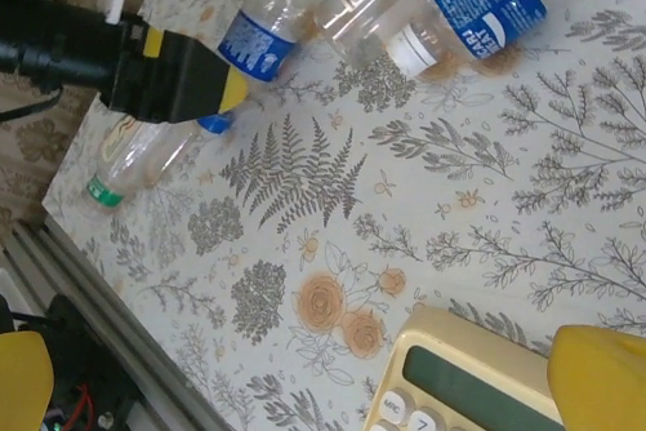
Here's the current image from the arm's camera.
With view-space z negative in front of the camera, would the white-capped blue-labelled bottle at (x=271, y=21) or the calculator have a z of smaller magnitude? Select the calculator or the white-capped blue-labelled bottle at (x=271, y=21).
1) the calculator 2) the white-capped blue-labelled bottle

1

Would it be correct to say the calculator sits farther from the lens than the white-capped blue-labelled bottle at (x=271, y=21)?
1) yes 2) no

2

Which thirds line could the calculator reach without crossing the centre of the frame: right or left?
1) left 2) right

2

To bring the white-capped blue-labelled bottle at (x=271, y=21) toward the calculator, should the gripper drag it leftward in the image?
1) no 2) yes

1

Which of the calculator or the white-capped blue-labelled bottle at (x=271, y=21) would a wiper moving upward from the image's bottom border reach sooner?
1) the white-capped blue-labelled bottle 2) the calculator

2

